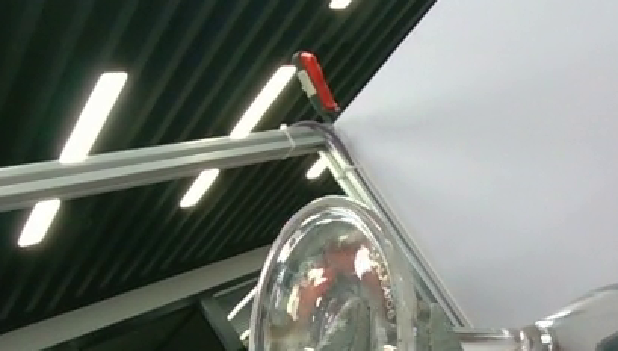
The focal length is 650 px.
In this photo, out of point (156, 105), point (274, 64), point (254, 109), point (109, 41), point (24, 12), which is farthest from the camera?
point (254, 109)

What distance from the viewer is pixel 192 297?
466.6 cm

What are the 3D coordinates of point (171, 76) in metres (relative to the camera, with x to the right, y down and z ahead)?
(-0.524, -0.385, 2.750)

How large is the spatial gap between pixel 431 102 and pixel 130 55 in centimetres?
185.4

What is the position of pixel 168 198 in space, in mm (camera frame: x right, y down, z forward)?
(-756, 139, 3808)

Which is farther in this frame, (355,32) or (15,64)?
(355,32)

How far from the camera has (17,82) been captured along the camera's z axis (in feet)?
7.949

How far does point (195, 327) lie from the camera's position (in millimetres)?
4829

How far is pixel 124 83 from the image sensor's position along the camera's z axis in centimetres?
259.6

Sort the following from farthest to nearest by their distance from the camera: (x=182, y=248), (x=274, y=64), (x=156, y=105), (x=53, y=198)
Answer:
(x=182, y=248) → (x=274, y=64) → (x=156, y=105) → (x=53, y=198)

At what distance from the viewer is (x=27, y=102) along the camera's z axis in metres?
2.488

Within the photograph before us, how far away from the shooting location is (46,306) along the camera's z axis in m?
4.027

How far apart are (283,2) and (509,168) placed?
2.052 m

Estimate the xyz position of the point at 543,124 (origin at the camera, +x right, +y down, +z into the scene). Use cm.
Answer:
(28.4, -6.3, 76.2)

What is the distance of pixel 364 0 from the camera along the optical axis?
302.7 centimetres

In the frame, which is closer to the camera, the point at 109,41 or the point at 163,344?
the point at 109,41

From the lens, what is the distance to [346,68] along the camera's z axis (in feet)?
11.449

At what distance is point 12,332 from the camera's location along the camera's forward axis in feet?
13.149

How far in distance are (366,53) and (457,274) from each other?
2.716 meters

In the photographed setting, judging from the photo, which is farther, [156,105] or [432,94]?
[156,105]

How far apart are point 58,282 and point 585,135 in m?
3.640

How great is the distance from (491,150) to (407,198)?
0.157 metres

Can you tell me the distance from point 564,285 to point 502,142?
0.197 m
